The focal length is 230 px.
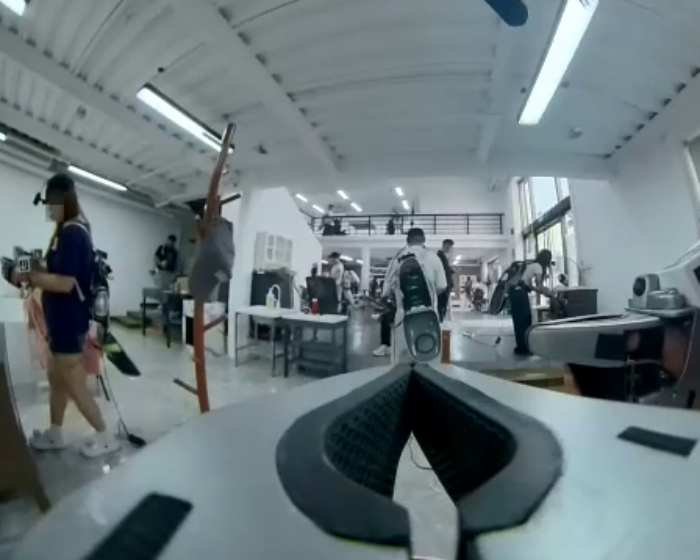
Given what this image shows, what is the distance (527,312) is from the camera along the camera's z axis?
246.1 centimetres

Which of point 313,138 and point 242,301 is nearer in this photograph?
point 313,138

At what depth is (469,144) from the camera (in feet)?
7.50

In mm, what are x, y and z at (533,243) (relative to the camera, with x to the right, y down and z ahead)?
(4487, -805, 4604)

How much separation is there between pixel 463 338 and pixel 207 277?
3.84 metres

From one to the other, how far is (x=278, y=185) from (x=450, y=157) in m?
2.56

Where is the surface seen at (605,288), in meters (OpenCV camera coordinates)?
(3.576, 0.283, 2.148)

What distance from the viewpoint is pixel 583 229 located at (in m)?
2.58

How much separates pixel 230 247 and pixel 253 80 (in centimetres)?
174.3

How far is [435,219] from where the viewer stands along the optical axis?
5.31 m

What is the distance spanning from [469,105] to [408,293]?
1.89 m

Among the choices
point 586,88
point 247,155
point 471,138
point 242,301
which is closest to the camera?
point 586,88

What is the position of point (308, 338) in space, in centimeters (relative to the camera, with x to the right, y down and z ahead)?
(-58.1, 81.0, 333.4)

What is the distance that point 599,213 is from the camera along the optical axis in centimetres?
213.4

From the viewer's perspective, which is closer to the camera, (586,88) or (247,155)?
(586,88)

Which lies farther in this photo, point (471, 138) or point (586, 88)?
point (471, 138)

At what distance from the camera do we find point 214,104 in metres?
1.99

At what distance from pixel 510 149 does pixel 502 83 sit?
4.421 feet

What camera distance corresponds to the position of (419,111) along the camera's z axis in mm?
1892

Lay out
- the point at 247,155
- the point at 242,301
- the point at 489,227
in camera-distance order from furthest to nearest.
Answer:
the point at 489,227 → the point at 242,301 → the point at 247,155

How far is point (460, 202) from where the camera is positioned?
16.634ft

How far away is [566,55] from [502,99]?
799mm

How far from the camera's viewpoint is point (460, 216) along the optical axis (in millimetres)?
5174
